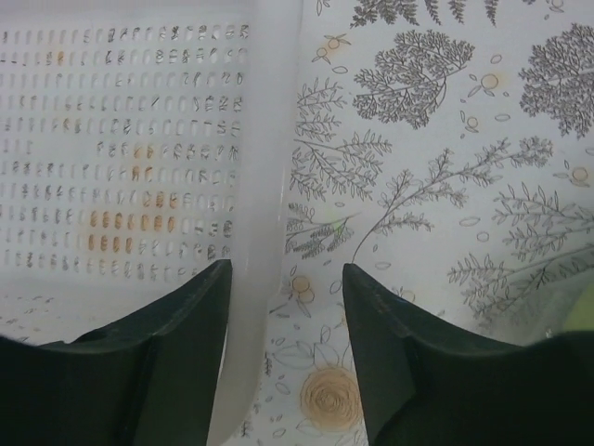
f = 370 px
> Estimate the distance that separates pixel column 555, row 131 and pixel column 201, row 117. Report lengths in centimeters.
21.3cm
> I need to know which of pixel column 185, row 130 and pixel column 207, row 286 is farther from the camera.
Pixel column 185, row 130
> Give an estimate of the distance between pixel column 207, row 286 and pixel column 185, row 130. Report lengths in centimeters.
16.1cm
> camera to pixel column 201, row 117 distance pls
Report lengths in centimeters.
24.1cm
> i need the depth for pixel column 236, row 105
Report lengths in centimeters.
23.7cm
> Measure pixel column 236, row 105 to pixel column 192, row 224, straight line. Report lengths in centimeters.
8.3cm
